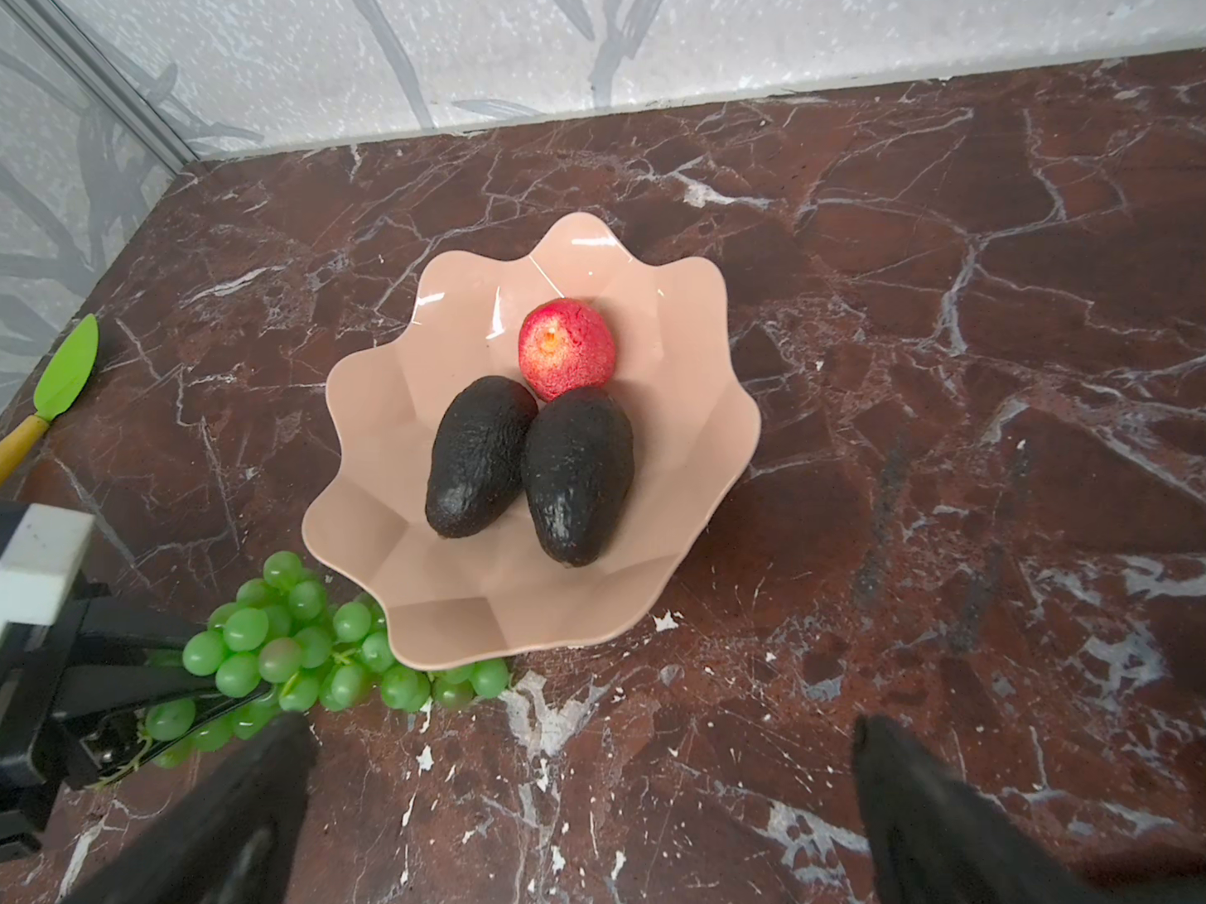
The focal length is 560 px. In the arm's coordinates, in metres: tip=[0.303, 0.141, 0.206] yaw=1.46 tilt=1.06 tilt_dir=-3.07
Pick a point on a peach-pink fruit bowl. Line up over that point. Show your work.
Peach-pink fruit bowl: pixel (454, 616)
Where the gripper would land: (703, 774)
Error right in the image ~ -0.109 m
Error up in the image ~ 0.064 m
Image right, in the arm's axes = (cos(yaw), sin(yaw)) = (cos(1.46), sin(1.46)) = (0.111, 0.994)
Image up, in the arm's axes = (-sin(yaw), cos(yaw)) = (-0.994, 0.111)
Move = error right * image right + error up * image up = -0.109 * (0.111, 0.994) + 0.064 * (-0.994, 0.111) = (-0.076, -0.101) m
New position = tip + move = (0.303, 0.141) + (-0.076, -0.101) = (0.227, 0.040) m
Distance to move = sqrt((-0.076)**2 + (-0.101)**2) = 0.126 m
Lined up before the move (within 0.02 m)? 0.126 >= 0.02, so no
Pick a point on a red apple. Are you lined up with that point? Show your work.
Red apple: pixel (566, 351)
Where the gripper would land: (703, 774)
Error right in the image ~ -0.044 m
Error up in the image ~ 0.190 m
Image right, in the arm's axes = (cos(yaw), sin(yaw)) = (cos(1.46), sin(1.46)) = (0.111, 0.994)
Image up, in the arm's axes = (-sin(yaw), cos(yaw)) = (-0.994, 0.111)
Move = error right * image right + error up * image up = -0.044 * (0.111, 0.994) + 0.190 * (-0.994, 0.111) = (-0.194, -0.023) m
New position = tip + move = (0.303, 0.141) + (-0.194, -0.023) = (0.109, 0.118) m
Distance to move = sqrt((-0.194)**2 + (-0.023)**2) = 0.195 m
Lined up (within 0.02 m)? 0.195 >= 0.02, so no
